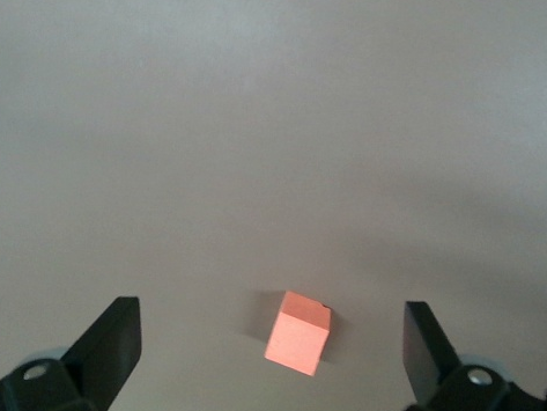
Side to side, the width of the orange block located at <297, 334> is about 6 cm.
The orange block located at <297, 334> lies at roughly 52 cm from the camera.
